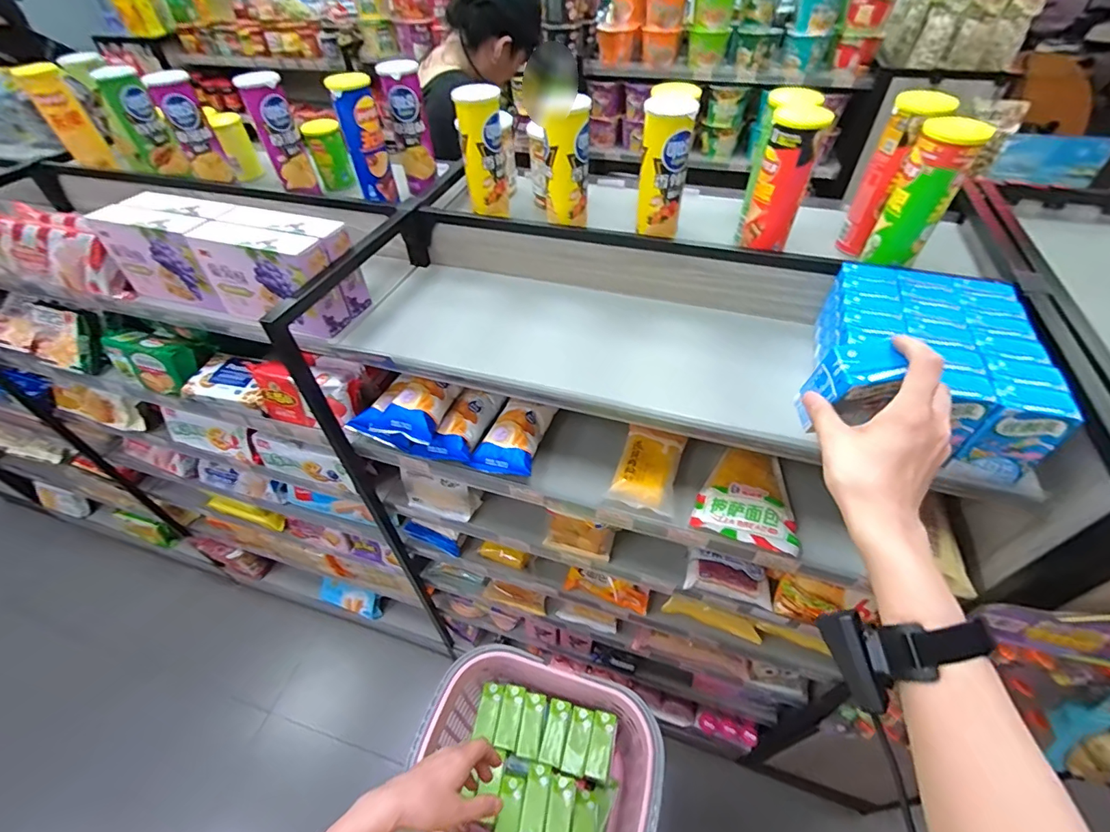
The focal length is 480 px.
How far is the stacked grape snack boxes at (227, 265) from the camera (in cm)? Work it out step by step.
Edges: (86, 225), (366, 288)
Physical size ≈ 44.3 cm
Size in pixels = √((366 - 86)² + (288 - 225)²) = 287 px
Depth = focal length × physical size / size in pixels = 480 × 44.3 / 287 = 74.1 cm
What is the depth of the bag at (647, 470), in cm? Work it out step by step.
Edges: (657, 430), (636, 509)
Physical size ≈ 12.4 cm
Size in pixels = √((657 - 636)² + (509 - 430)²) = 82 px
Depth = focal length × physical size / size in pixels = 480 × 12.4 / 82 = 72.6 cm
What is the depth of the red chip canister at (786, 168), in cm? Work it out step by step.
Edges: (807, 103), (762, 251)
Physical size ≈ 21.6 cm
Size in pixels = √((807 - 762)² + (251 - 103)²) = 155 px
Depth = focal length × physical size / size in pixels = 480 × 21.6 / 155 = 66.9 cm
